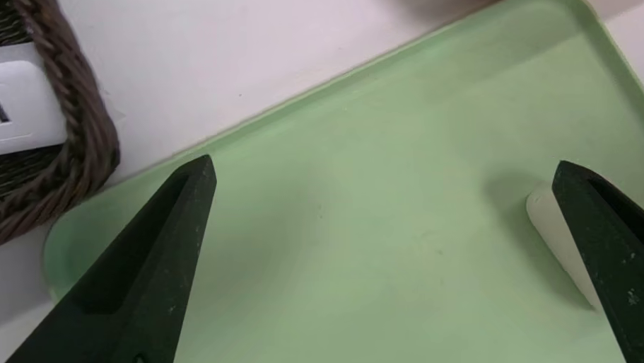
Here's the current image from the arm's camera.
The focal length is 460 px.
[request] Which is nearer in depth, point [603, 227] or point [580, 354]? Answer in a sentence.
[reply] Looking at point [603, 227] and point [580, 354], what sits nearer the lens is point [603, 227].
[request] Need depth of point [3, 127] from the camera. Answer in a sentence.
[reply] The distance from the camera to point [3, 127] comes out to 24.2 cm.
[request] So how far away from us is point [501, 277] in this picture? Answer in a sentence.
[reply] Along the camera's viewing axis, point [501, 277] is 27.3 cm out.
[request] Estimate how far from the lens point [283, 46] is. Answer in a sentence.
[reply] From the lens, point [283, 46] is about 31.3 cm away.
